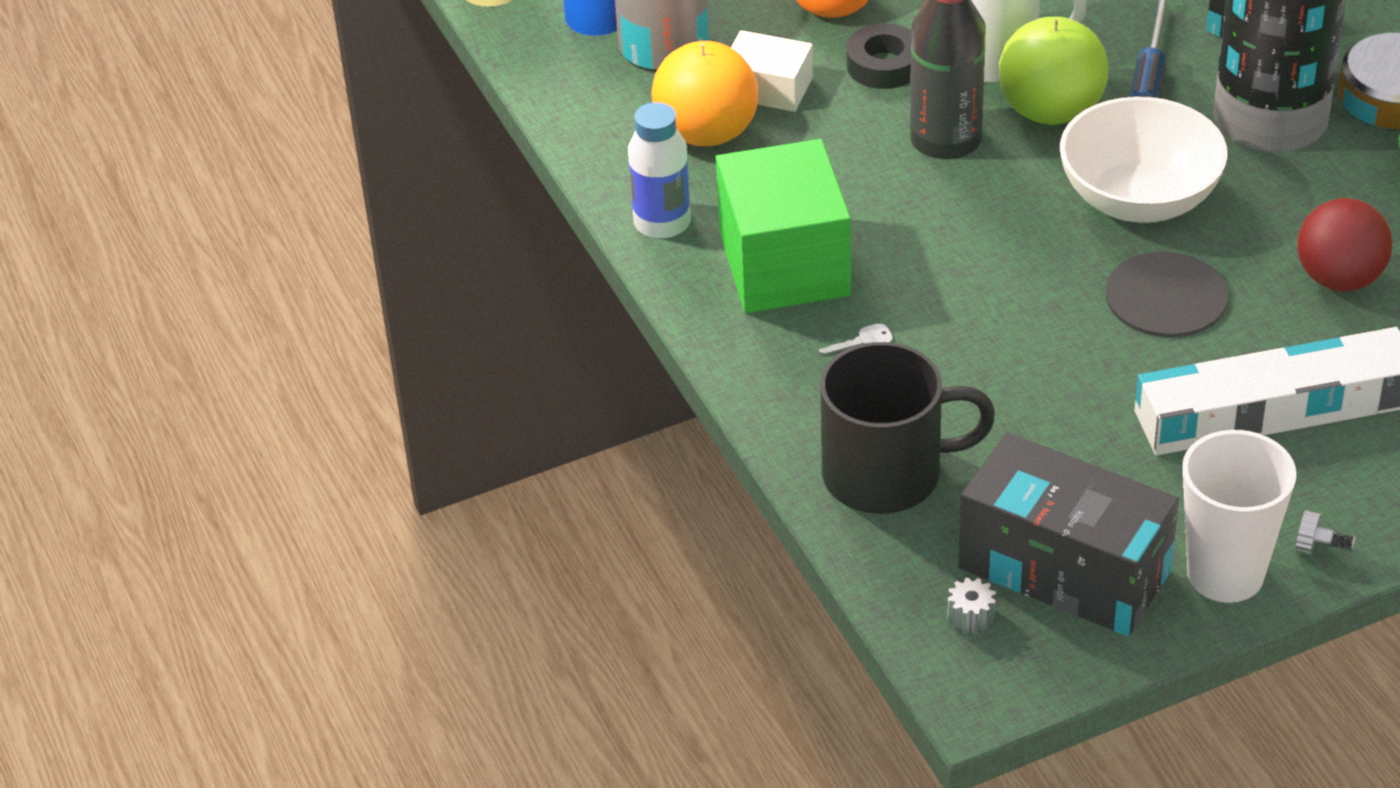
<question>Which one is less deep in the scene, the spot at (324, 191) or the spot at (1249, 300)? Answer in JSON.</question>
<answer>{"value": "spot at (1249, 300)"}</answer>
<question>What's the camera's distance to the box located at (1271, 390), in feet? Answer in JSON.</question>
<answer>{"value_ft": 6.4}</answer>
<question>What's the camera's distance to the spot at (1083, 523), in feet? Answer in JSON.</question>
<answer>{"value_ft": 6.0}</answer>
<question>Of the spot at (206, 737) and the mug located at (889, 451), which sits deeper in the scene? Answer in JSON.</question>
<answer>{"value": "spot at (206, 737)"}</answer>
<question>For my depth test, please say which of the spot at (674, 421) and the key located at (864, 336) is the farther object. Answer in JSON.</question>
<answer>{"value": "spot at (674, 421)"}</answer>
